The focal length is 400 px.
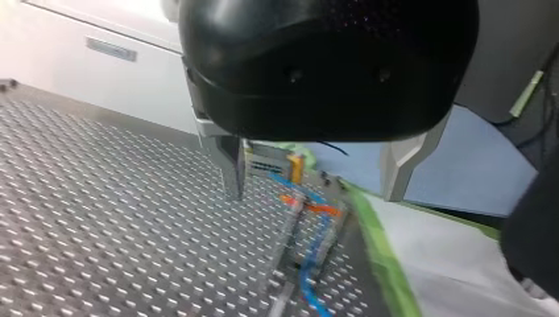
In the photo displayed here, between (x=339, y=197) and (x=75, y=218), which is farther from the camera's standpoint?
(x=339, y=197)

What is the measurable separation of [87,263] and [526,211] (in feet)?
2.27

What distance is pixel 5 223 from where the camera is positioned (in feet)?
1.13

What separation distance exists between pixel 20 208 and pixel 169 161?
0.672ft

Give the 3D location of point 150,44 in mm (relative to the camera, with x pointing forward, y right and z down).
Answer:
(1015, -336, -319)

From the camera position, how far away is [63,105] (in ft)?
1.94

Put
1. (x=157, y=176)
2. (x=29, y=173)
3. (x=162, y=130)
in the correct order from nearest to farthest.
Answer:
(x=29, y=173) < (x=157, y=176) < (x=162, y=130)

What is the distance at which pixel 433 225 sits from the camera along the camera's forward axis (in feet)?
2.26

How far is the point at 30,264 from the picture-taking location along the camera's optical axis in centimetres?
31.5

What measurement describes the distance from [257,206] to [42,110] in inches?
12.84

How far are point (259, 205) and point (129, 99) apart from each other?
701mm

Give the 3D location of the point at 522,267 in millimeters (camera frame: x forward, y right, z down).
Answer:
(683, 406, 164)

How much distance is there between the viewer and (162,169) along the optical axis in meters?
0.52

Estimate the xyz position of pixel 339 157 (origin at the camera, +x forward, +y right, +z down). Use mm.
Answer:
(814, 113, -27)

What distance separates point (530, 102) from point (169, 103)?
941 mm

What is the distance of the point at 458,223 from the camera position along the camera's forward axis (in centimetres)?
73.8

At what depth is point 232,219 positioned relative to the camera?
18.79 inches

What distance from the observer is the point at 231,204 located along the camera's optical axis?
50.4 cm

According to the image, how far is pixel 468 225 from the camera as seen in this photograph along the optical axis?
75.3cm

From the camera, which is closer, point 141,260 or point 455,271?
point 141,260

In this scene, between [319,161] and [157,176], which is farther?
[319,161]

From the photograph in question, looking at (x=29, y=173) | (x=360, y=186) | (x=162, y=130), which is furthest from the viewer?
(x=360, y=186)

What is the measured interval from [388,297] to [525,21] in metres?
0.88
